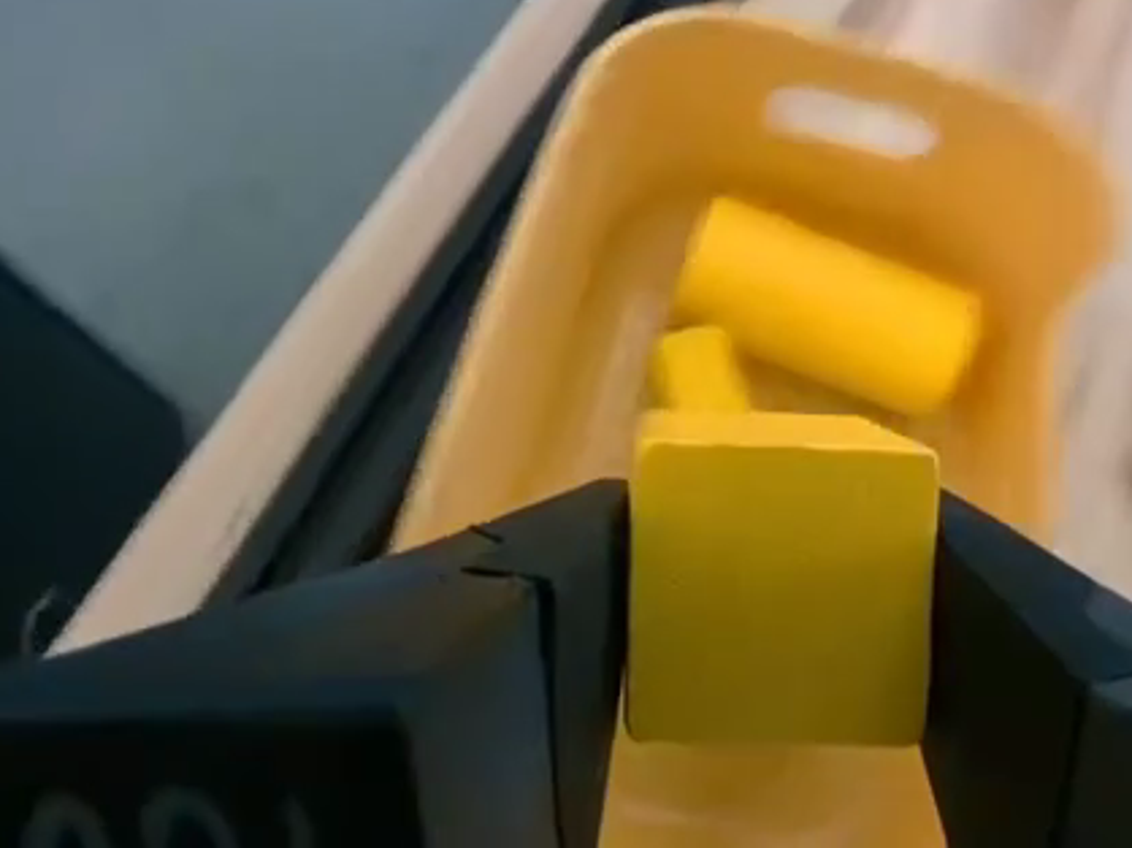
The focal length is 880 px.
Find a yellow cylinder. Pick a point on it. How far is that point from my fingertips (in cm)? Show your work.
Where the fingertips would meet: at (753, 523), depth ≈ 11.0 cm
Yellow cylinder: at (827, 310), depth ≈ 17.8 cm
Ahead = object depth - fingertip depth = 17.8 - 11.0 = 6.8 cm
Right of the fingertips ≈ 2.1 cm
Down from the fingertips ≈ -3.1 cm
Straight-line distance = sqrt(ahead^2 + right^2 + down^2) = sqrt(6.8^2 + 2.1^2 + (-3.1)^2) = 7.8 cm
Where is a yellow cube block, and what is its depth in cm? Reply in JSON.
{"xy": [778, 575], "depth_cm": 8.4}
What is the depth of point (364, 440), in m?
0.17
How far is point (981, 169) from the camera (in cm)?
17.9
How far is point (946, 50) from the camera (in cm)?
25.0
